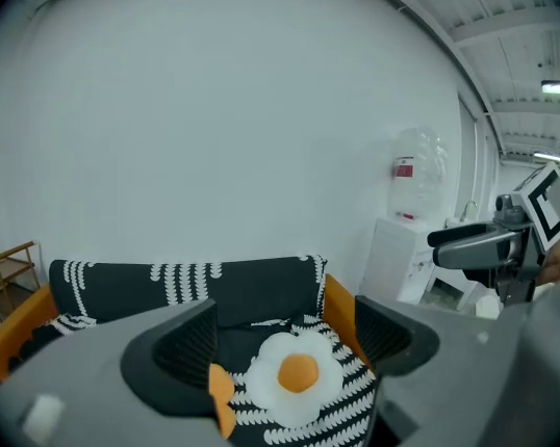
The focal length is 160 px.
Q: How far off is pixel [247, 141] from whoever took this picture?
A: 55.3 cm
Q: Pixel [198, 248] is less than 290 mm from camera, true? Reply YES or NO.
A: NO
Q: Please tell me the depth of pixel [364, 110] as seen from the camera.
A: 62.0 cm
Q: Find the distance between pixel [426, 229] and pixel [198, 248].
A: 103.4 cm
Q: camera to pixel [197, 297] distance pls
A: 56.5 cm
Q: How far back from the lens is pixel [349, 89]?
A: 57.5 cm
